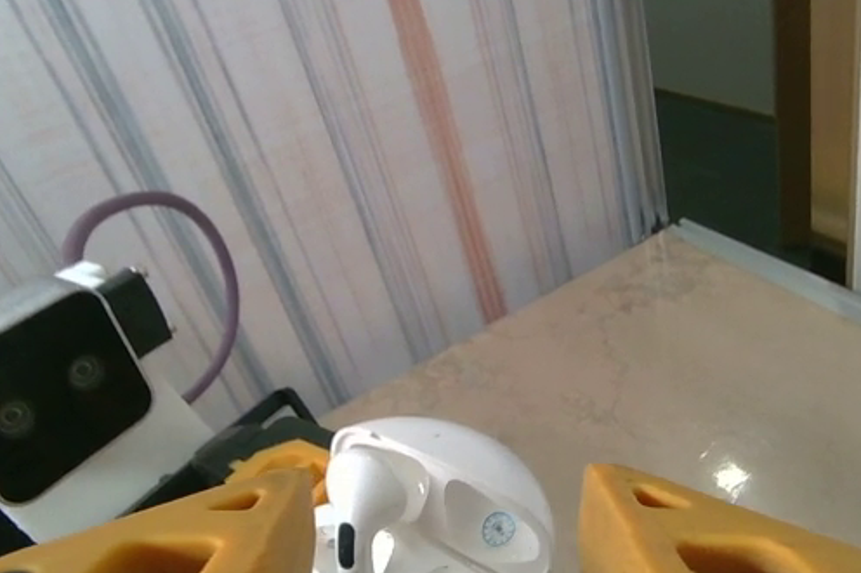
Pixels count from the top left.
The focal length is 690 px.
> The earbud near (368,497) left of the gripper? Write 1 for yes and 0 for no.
1
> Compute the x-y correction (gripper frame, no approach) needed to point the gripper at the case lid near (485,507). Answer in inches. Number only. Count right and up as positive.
[0.3, -0.9]
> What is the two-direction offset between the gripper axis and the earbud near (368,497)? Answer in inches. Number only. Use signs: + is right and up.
[-0.6, -0.8]
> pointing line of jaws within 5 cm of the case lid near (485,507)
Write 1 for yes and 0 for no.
1
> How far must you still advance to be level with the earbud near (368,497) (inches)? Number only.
0.7
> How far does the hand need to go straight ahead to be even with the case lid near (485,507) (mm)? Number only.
19
